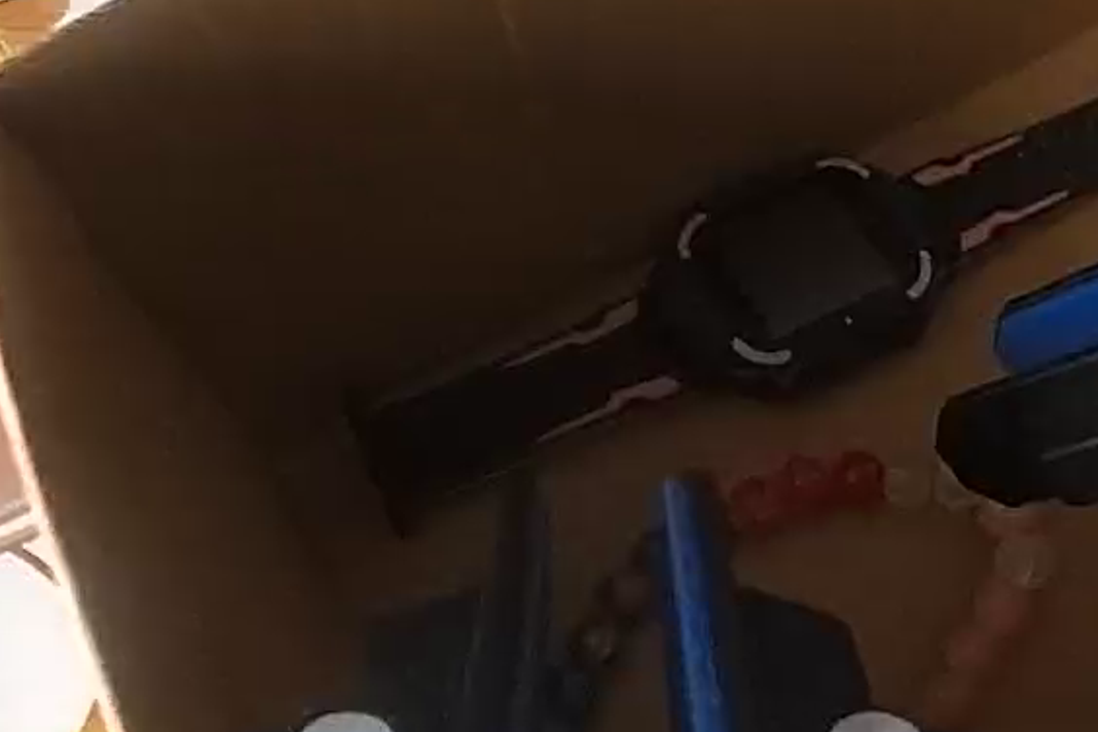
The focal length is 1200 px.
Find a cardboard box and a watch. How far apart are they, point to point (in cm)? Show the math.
Cardboard box: pixel (372, 145), depth ≈ 15.4 cm
Watch: pixel (816, 267), depth ≈ 18.6 cm
Gap across the image ≈ 6.6 cm
Depth gap = 18.6 - 15.4 = 3.2 cm
Distance = sqrt(gap across the image^2 + depth gap^2) = sqrt(6.6^2 + 3.2^2) = 7.3 cm
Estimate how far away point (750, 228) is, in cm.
19.1
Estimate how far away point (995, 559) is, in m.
0.168
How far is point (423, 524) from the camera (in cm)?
18.2
